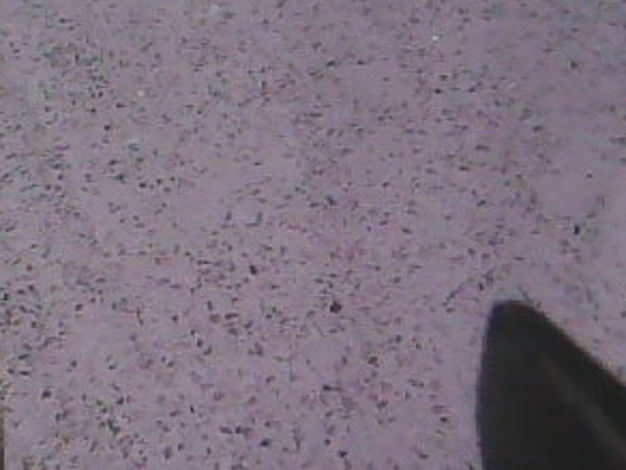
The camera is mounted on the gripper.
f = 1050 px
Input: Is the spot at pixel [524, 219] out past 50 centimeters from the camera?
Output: Nope.
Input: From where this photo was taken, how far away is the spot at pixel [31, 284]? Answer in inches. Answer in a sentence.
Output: The estimated depth of the spot at pixel [31, 284] from the camera is 12.3 inches.
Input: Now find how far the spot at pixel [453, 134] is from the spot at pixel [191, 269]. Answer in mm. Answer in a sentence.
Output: The vector from the spot at pixel [191, 269] to the spot at pixel [453, 134] has a length of 94 millimeters.
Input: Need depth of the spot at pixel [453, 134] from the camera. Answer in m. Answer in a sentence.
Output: The camera sees the spot at pixel [453, 134] at a depth of 0.337 meters.
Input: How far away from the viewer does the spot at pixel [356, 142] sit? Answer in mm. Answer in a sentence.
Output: The estimated depth of the spot at pixel [356, 142] from the camera is 337 millimeters.
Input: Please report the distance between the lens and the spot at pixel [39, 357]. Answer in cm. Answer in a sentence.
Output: The spot at pixel [39, 357] appears at a camera distance of 29.7 centimeters.
